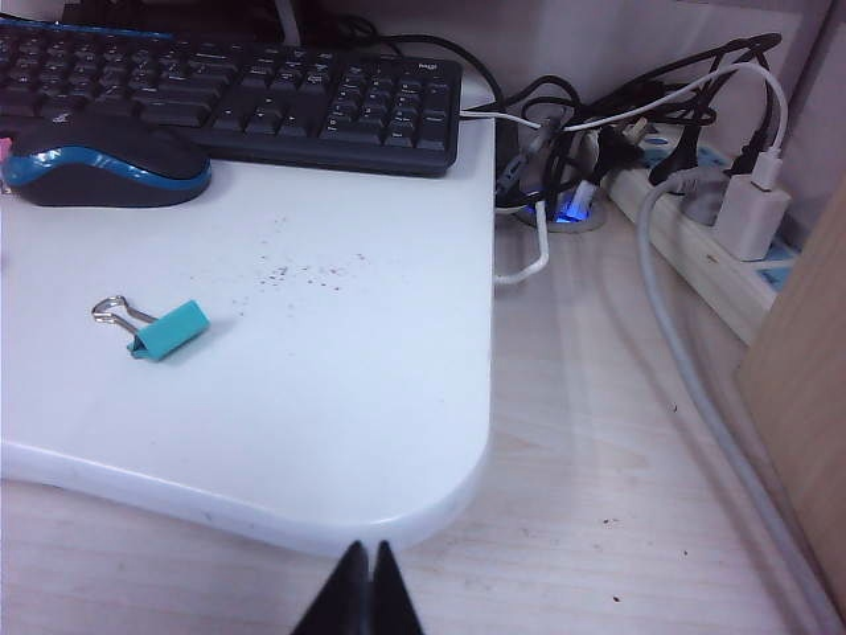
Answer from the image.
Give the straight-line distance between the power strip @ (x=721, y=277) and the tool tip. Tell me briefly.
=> Roughly 0.32 m.
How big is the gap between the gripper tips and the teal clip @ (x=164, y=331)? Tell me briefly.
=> About 0.16 m straight-line.
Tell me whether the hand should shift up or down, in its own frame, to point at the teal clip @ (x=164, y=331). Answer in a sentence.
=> Move the gripper down.
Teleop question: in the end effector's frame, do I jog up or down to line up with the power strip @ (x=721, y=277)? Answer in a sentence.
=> Move the gripper down.
